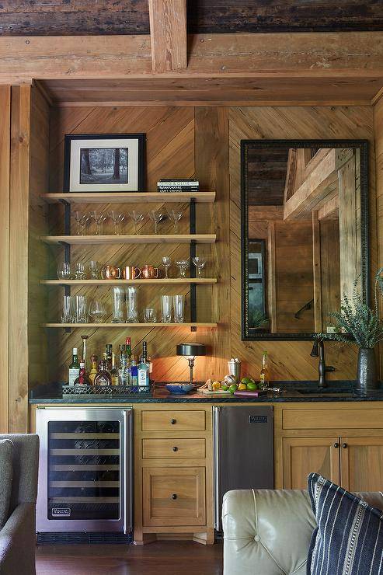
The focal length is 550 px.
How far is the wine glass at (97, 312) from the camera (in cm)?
402.3
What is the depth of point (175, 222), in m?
4.070
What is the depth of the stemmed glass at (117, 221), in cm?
410.2
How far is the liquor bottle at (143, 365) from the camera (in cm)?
375.4
